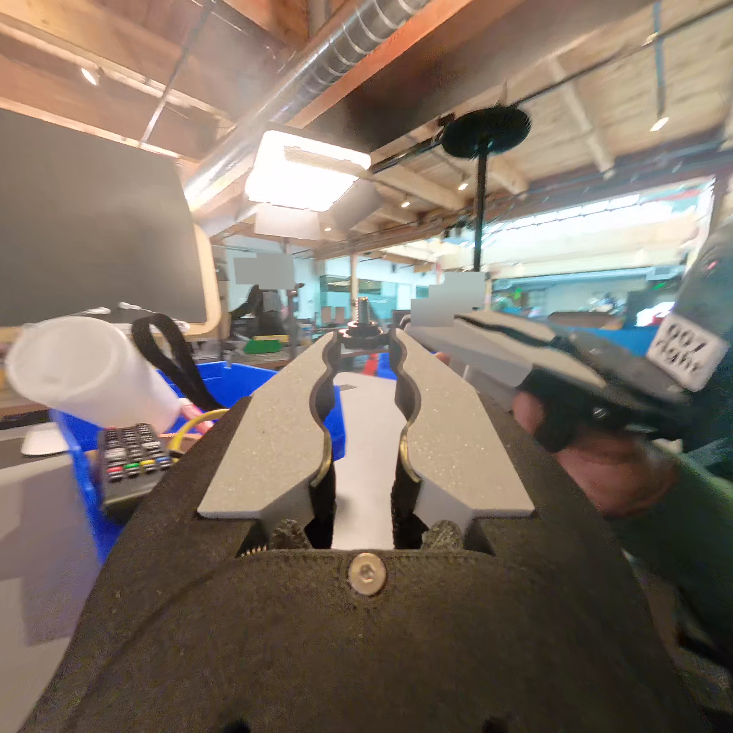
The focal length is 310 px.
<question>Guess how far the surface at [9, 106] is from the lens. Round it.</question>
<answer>3.1 m</answer>
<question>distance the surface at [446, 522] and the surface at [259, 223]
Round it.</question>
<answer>0.9 m</answer>
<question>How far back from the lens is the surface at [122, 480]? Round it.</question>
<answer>0.2 m</answer>
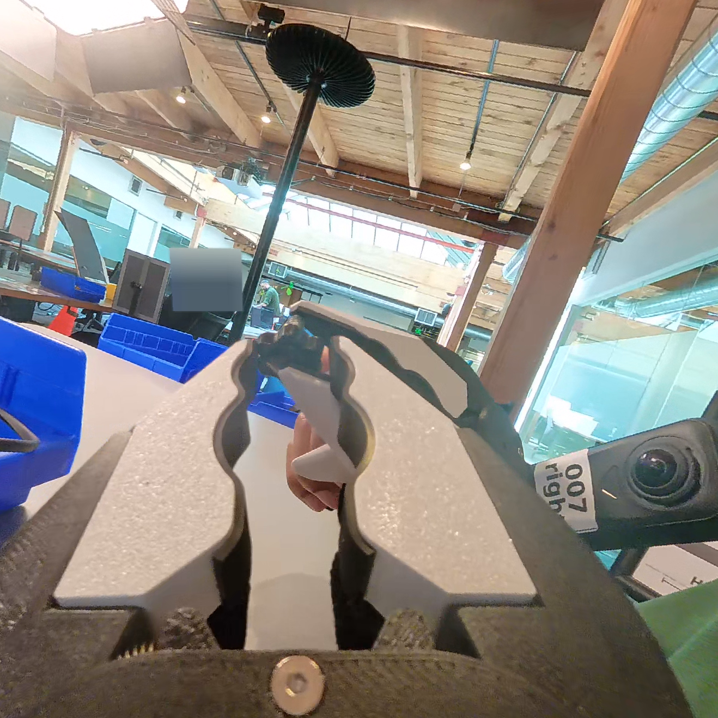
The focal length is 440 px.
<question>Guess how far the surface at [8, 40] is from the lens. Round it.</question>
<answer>0.6 m</answer>
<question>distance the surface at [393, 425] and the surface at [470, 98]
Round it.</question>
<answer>4.9 m</answer>
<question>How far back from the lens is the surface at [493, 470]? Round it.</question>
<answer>0.1 m</answer>
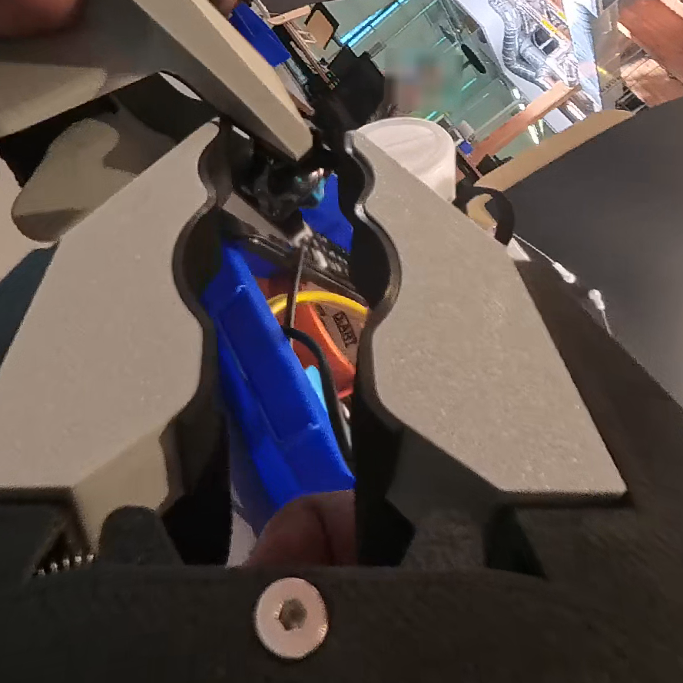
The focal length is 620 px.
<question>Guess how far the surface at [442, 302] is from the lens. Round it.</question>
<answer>0.1 m</answer>
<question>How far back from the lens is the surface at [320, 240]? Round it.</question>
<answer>0.4 m</answer>
